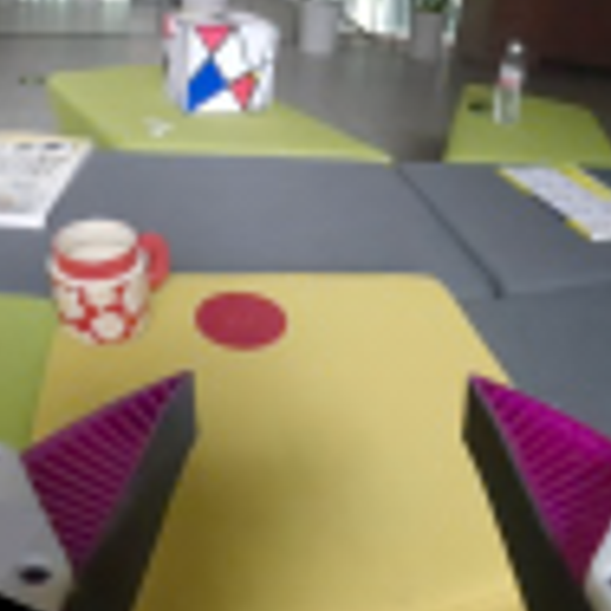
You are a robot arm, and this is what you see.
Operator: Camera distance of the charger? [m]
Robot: Charger not visible
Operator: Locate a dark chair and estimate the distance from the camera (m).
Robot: Not in the image
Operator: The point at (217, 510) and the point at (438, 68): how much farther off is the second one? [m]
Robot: Approx. 3.907 metres
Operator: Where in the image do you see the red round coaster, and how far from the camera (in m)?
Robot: (243, 315), 0.569 metres
